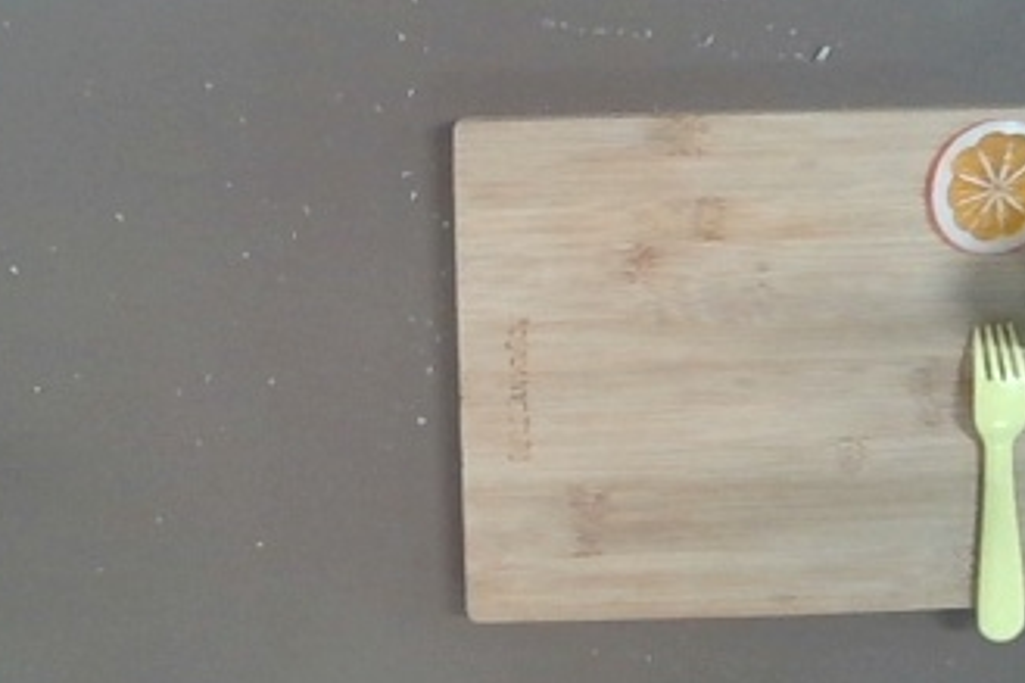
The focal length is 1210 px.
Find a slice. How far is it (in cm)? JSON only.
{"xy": [995, 179], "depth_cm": 51.4}
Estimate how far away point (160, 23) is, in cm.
51.5
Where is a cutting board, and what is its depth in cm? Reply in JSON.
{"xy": [718, 307], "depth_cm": 53.3}
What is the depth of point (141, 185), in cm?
53.5
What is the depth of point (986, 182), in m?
0.51
